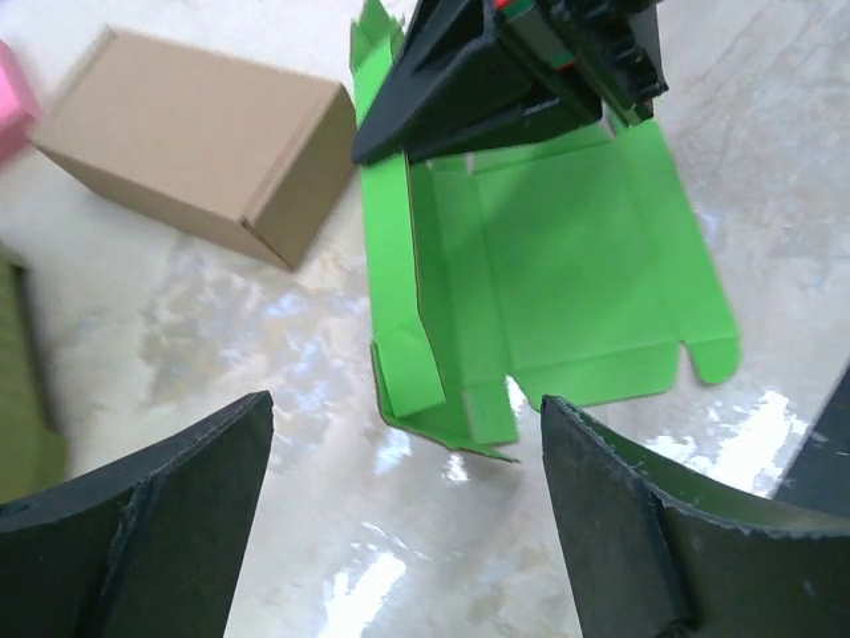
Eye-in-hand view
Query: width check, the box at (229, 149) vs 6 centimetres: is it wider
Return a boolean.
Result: true
